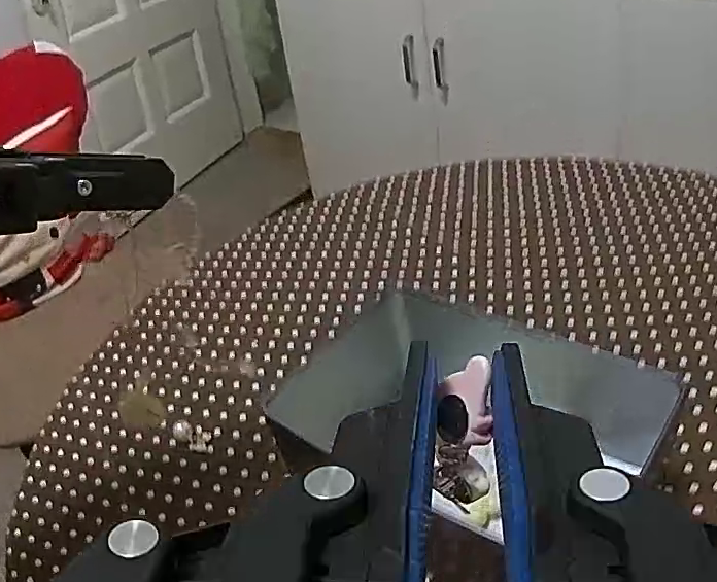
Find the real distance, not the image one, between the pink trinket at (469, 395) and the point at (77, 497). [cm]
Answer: Approx. 27.4 cm
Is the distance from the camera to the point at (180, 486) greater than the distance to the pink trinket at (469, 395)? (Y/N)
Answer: Y
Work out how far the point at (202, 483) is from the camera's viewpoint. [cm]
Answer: Approx. 30.8 cm
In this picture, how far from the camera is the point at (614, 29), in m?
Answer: Approx. 0.874 m
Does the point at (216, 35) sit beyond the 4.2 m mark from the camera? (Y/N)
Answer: N
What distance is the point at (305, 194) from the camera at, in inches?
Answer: Approx. 80.6 in
